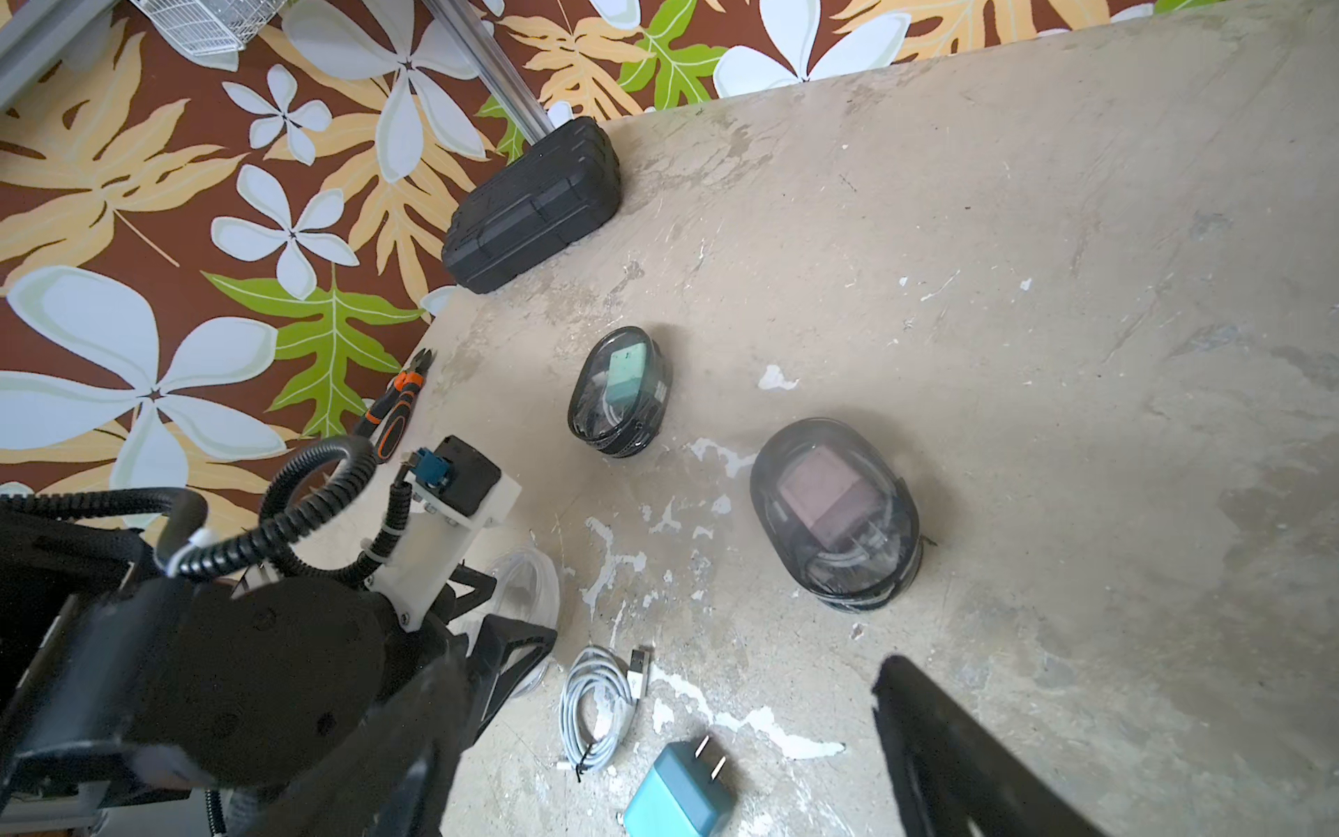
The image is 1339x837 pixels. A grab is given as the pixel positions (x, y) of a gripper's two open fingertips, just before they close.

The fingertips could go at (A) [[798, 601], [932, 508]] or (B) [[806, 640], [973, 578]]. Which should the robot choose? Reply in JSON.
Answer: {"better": "A", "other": "slips"}

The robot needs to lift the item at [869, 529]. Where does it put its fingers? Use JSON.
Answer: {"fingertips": [[774, 559], [900, 467]]}

